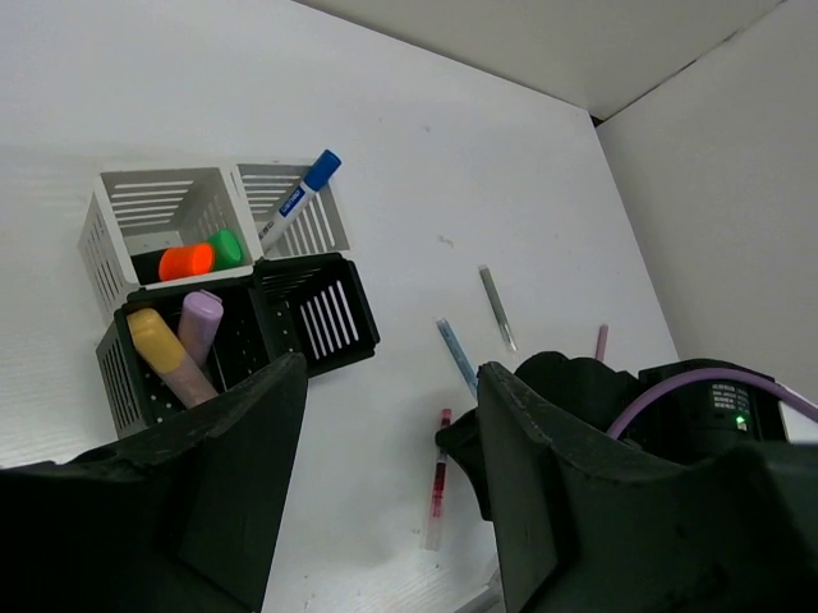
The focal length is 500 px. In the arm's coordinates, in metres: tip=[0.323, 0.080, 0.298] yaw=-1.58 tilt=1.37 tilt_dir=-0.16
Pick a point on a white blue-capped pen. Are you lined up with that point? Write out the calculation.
White blue-capped pen: pixel (295, 199)
Going straight down, the gripper lands at: (160, 468)
Offset right in the image ≈ 0.040 m
Offset up in the image ≈ 0.200 m
Image right, in the arm's axes = (cos(yaw), sin(yaw)) = (cos(-1.58), sin(-1.58)) = (-0.009, -1.000)
Image up, in the arm's axes = (-sin(yaw), cos(yaw)) = (1.000, -0.009)
Move = offset right × image right + offset up × image up = 0.040 × (-0.009, -1.000) + 0.200 × (1.000, -0.009) = (0.200, -0.042) m
New position = tip + move = (0.323, 0.080) + (0.200, -0.042) = (0.523, 0.038) m
Distance to move = √(0.200² + (-0.042)²) = 0.204 m
Lined up (within 0.02 m)? 0.204 ≥ 0.02, so no
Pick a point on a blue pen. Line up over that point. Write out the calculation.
Blue pen: pixel (455, 351)
Going straight down, the gripper lands at: (160, 468)
Offset right in the image ≈ 0.287 m
Offset up in the image ≈ 0.155 m
Image right, in the arm's axes = (cos(yaw), sin(yaw)) = (cos(-1.58), sin(-1.58)) = (-0.009, -1.000)
Image up, in the arm's axes = (-sin(yaw), cos(yaw)) = (1.000, -0.009)
Move = offset right × image right + offset up × image up = 0.287 × (-0.009, -1.000) + 0.155 × (1.000, -0.009) = (0.152, -0.288) m
New position = tip + move = (0.323, 0.080) + (0.152, -0.288) = (0.475, -0.208) m
Distance to move = √(0.152² + (-0.288)²) = 0.326 m
Lined up before the move (within 0.02 m)? 0.326 ≥ 0.02, so no
